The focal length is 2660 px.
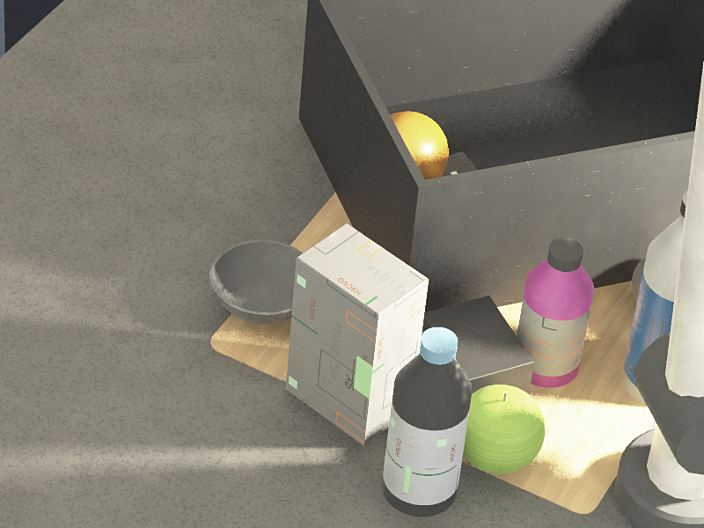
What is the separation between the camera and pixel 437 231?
2358 mm

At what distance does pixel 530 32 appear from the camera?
2.643 m

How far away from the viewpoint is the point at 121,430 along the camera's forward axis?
7.589 feet

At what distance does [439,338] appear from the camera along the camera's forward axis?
2.167 m

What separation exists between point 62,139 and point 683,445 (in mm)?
737

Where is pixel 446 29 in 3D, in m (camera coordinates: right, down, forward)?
(0.093, -0.229, 2.603)

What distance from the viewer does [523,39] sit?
264.7cm

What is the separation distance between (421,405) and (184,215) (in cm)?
43.3

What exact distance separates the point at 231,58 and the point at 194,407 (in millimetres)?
486

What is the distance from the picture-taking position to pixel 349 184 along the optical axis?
2506 millimetres

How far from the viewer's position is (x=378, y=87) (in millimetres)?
2626

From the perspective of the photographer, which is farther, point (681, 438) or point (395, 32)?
point (395, 32)

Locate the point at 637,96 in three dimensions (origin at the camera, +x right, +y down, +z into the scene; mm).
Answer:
(288, -169, 2688)

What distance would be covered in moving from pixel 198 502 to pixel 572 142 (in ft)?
1.974

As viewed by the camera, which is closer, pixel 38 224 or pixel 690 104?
pixel 38 224

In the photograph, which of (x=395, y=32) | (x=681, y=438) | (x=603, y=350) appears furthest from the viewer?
(x=395, y=32)

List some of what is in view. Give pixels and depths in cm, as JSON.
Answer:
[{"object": "bowl", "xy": [256, 280], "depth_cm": 245.2}, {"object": "bottle", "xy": [427, 429], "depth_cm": 219.1}]

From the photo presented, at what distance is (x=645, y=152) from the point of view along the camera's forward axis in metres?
2.380
